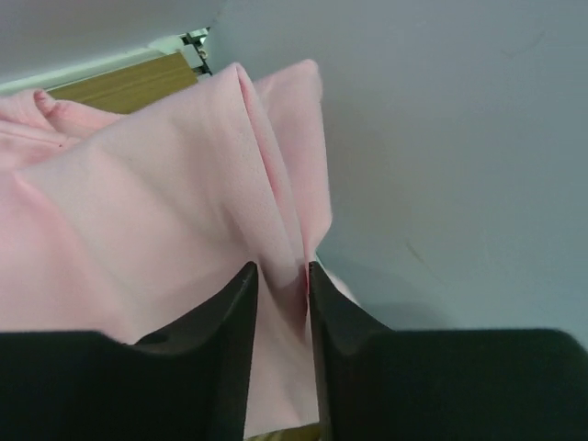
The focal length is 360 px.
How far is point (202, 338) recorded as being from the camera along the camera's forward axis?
7.4 cm

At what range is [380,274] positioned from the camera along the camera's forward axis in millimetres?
326

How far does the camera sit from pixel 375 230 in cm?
30.5

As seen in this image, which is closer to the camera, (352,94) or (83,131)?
(83,131)

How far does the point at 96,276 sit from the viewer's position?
177mm

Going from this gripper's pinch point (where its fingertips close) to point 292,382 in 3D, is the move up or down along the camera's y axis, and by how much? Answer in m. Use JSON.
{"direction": "down", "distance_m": 0.049}

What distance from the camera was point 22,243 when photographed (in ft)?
0.582

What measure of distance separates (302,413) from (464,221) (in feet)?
0.530

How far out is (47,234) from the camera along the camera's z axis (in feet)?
0.583

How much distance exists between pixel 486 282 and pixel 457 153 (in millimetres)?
95

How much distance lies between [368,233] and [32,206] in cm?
23.7

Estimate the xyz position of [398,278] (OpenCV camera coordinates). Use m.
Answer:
(0.088, 0.049, 0.312)

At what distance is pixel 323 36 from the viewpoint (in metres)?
0.249

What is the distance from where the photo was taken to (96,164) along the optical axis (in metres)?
0.166

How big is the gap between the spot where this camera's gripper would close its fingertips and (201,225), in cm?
4.5

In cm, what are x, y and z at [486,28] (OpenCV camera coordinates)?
(9.4, -9.7, 17.7)

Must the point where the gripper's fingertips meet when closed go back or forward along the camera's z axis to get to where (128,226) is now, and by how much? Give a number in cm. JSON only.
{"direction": "forward", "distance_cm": 2.1}

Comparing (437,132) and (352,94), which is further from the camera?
(352,94)

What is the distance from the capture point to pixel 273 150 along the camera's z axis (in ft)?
0.464

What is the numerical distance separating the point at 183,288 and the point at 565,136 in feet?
0.657

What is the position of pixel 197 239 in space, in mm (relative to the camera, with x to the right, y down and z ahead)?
(-46, 8, 169)

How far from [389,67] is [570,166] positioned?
0.115 m

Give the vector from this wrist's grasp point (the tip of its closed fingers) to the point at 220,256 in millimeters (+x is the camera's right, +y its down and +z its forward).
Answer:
(-29, -4, 18)

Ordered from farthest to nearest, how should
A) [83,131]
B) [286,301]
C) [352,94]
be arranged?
[352,94] > [83,131] > [286,301]

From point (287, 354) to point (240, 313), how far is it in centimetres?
6.1

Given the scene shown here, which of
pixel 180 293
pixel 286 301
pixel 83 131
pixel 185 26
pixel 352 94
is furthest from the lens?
pixel 185 26

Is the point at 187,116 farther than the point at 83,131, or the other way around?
the point at 83,131
